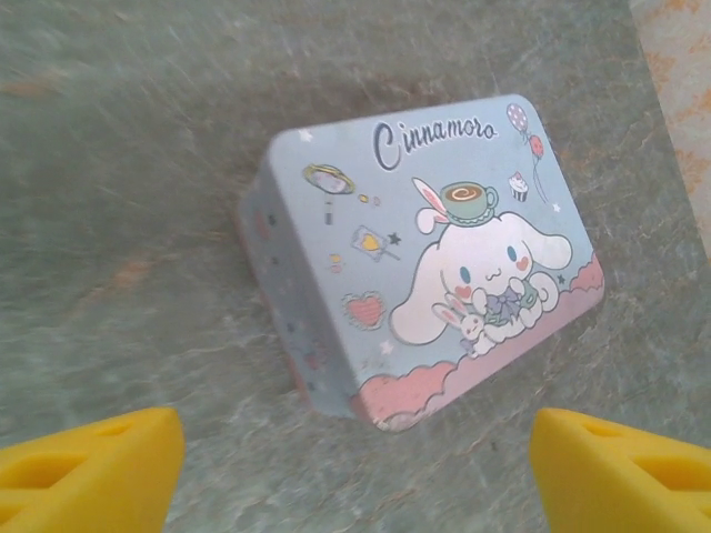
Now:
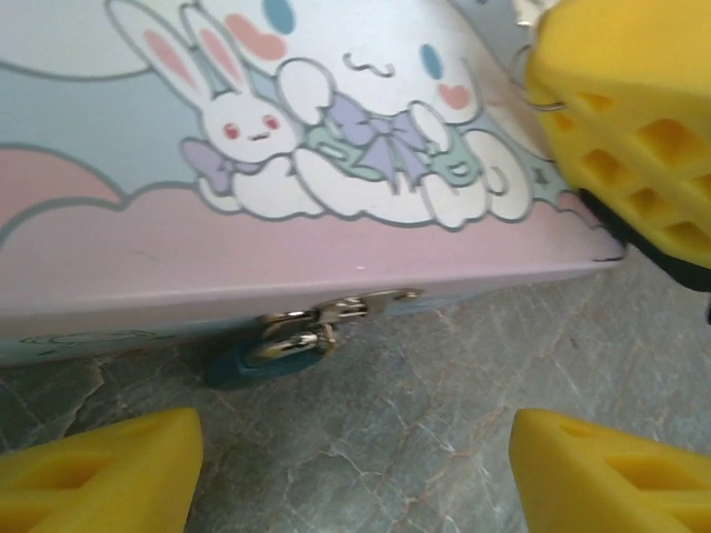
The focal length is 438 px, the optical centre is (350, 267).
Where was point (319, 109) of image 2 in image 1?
moved
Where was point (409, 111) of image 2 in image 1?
moved
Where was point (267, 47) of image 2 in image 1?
moved
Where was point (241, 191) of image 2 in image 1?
moved
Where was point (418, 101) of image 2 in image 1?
moved
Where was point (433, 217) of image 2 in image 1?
moved
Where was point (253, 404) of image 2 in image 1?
[224, 465]
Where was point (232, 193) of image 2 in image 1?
moved
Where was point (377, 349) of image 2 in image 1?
[316, 437]
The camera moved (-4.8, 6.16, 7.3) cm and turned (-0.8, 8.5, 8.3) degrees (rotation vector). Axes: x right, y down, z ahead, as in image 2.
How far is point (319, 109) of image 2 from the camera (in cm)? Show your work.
Match in image 1: it moved, so can't triangulate
Estimated depth ≈ 6.9 cm
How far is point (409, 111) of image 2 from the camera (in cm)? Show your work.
Match in image 1: it moved, so can't triangulate
Estimated depth ≈ 8.1 cm
